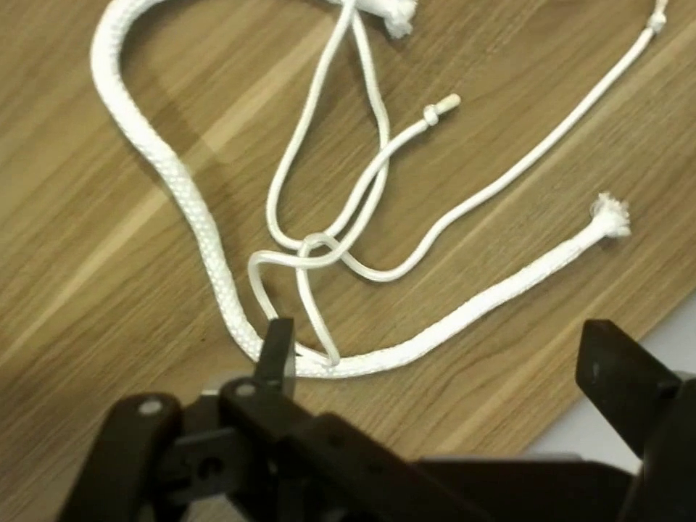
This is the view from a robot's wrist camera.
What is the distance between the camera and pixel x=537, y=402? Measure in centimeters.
40.5 cm.
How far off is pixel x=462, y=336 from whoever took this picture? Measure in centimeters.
38.0 cm.
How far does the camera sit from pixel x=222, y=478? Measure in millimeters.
114 mm.
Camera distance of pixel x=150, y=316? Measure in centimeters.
33.5 cm.
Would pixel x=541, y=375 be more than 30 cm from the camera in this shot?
Yes.
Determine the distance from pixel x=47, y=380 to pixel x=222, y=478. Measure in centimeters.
27.5 cm.
